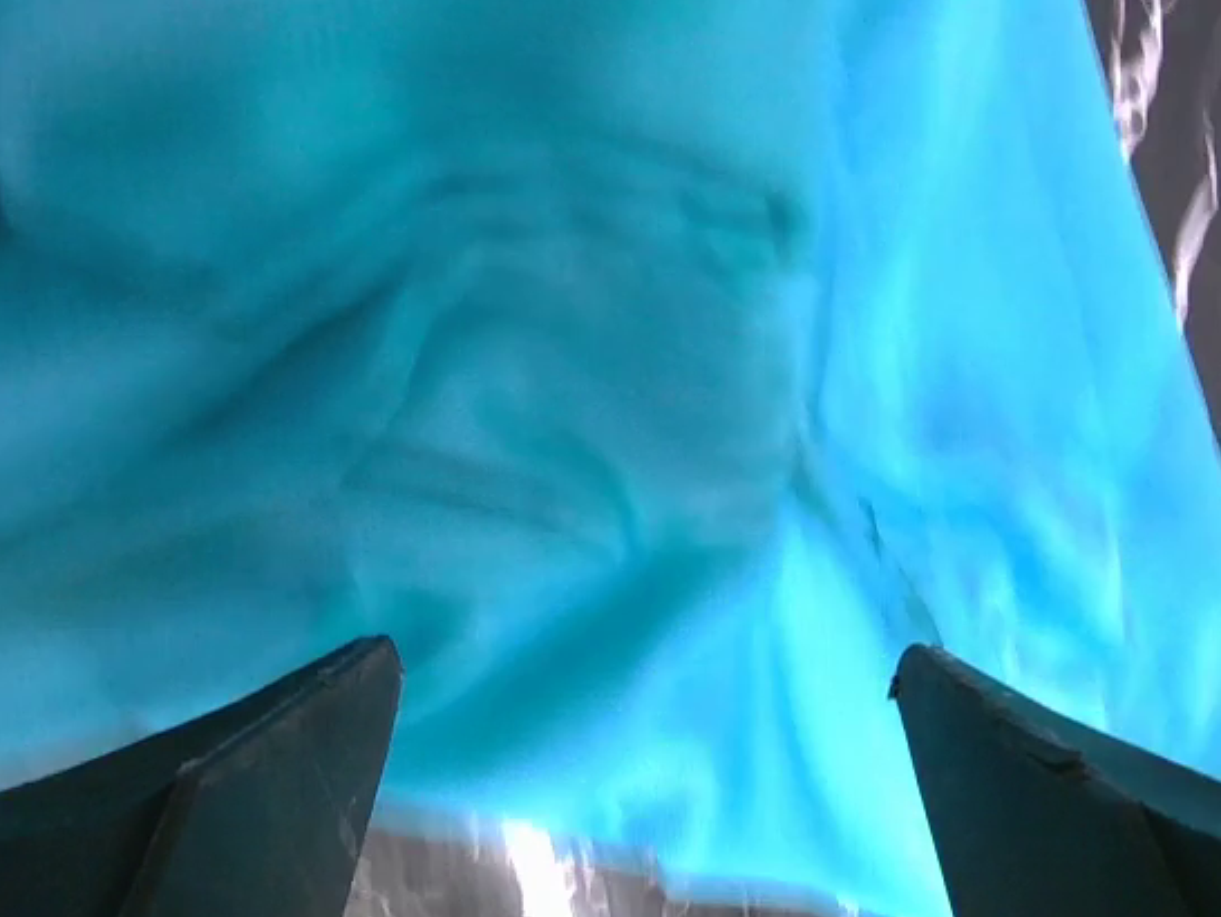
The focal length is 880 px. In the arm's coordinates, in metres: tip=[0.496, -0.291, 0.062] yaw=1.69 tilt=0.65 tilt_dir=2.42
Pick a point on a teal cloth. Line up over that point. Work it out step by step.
Teal cloth: at (665, 358)
Spot straight below the gripper: (563, 566)
Gap right in the picture ≈ 0.023 m
Gap up in the picture ≈ 0.040 m
Picture right, in the arm's axes = (cos(yaw), sin(yaw)) = (cos(1.69), sin(1.69)) = (-0.119, 0.993)
Picture up, in the arm's axes = (-sin(yaw), cos(yaw)) = (-0.993, -0.119)
Move = gap right × picture right + gap up × picture up = 0.023 × (-0.119, 0.993) + 0.040 × (-0.993, -0.119) = (-0.042, 0.018) m
New position = tip + move = (0.496, -0.291) + (-0.042, 0.018) = (0.454, -0.273) m
Distance to move = √((-0.042)² + 0.018²) = 0.046 m
Lined up to begin with (within 0.02 m)? 0.046 ≥ 0.02, so no
